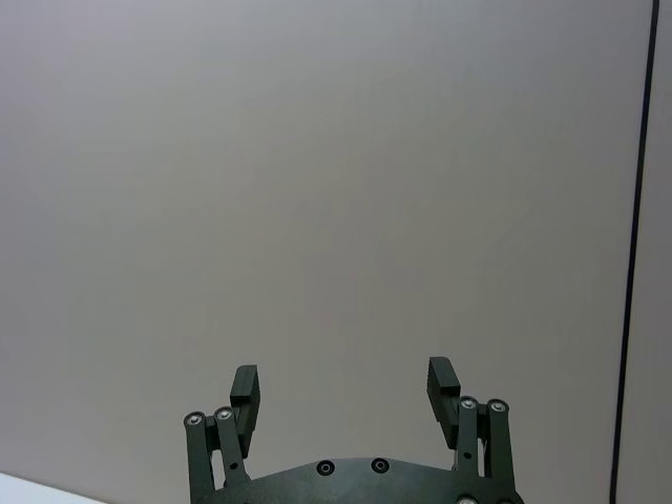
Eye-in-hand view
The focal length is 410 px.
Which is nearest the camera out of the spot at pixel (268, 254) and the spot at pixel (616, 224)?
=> the spot at pixel (616, 224)
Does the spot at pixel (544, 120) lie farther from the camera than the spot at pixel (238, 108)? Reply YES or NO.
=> NO
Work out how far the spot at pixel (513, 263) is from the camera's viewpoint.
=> 382 mm
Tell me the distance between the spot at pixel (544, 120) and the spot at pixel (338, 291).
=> 255 mm
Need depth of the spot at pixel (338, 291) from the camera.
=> 426 mm
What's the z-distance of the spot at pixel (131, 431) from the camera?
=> 488 mm
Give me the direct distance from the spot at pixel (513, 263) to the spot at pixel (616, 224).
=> 92 mm
